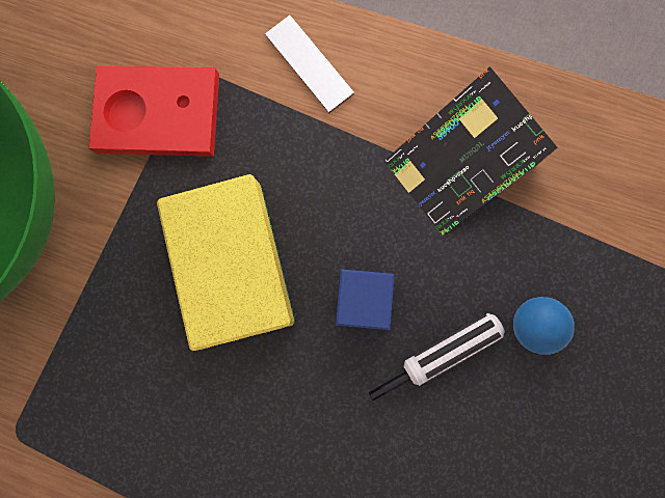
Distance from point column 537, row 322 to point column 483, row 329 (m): 0.036
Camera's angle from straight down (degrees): 7
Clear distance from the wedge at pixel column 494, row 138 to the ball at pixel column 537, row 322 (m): 0.073
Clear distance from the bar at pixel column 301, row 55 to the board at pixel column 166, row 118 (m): 0.048
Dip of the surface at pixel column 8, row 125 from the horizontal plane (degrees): 58
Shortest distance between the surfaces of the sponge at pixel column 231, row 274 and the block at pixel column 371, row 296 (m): 0.032
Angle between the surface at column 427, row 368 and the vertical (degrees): 82
